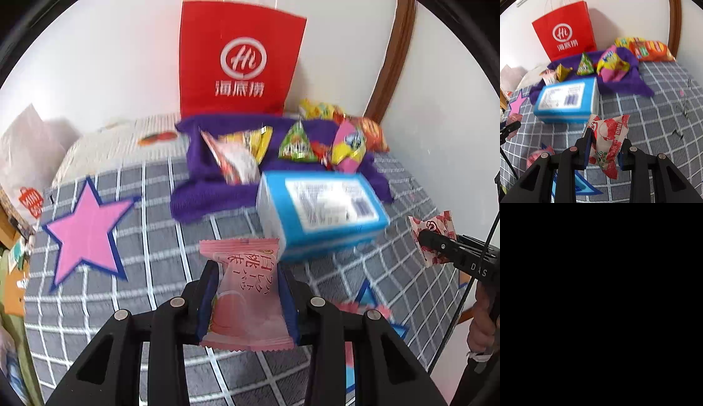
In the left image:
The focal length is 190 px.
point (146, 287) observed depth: 169 mm
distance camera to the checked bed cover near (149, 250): 195 mm
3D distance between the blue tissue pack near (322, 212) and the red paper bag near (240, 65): 294 mm
